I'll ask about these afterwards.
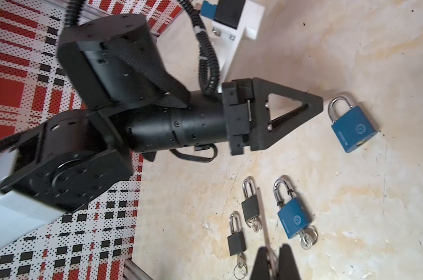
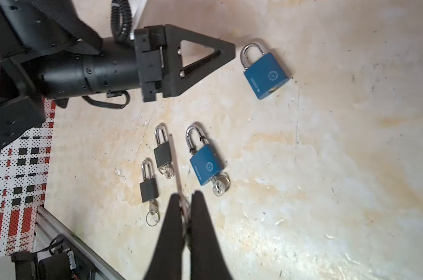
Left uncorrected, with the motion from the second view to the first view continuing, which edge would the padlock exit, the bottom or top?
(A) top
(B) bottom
(B) bottom
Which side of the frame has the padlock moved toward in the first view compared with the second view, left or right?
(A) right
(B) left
(A) right
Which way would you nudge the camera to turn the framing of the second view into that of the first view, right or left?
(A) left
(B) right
(A) left
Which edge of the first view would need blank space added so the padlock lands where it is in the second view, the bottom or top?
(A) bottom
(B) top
(A) bottom
